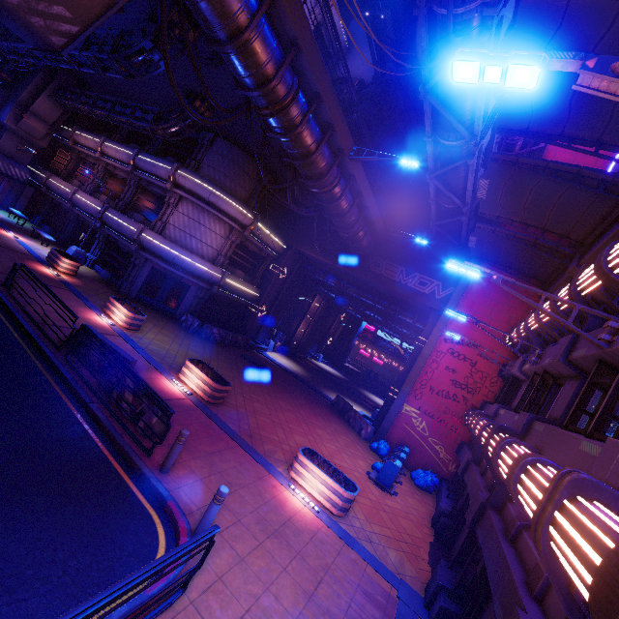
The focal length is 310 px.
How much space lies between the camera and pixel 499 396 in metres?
15.1

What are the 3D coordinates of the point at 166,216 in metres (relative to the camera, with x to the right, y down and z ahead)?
(-9.59, -6.28, 20.81)

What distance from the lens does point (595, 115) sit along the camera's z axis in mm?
7629

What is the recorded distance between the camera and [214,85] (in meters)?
15.6

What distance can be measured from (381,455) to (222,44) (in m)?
18.4

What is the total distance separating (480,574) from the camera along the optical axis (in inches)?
263

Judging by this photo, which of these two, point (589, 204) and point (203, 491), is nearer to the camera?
point (203, 491)

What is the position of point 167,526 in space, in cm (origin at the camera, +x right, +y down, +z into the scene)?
(-288, 441, 628)

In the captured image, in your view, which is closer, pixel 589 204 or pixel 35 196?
pixel 589 204

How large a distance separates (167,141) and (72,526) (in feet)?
82.3

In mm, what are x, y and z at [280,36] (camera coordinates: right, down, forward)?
(-923, -8842, 10016)

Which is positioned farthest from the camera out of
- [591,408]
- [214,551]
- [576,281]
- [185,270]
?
[185,270]

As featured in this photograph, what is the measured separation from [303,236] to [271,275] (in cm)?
423

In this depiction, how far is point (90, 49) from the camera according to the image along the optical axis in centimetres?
1340

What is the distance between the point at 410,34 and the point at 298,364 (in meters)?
25.4

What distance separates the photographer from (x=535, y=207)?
11.8 meters

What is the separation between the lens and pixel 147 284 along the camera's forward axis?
21.2 m

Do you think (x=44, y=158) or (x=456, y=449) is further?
(x=44, y=158)

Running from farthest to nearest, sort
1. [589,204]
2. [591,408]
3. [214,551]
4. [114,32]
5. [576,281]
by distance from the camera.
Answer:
[114,32] → [589,204] → [576,281] → [591,408] → [214,551]

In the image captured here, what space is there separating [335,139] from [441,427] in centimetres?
1574

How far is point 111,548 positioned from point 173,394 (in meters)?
6.27

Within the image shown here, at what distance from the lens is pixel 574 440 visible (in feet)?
16.6

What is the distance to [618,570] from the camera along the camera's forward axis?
2.03 m
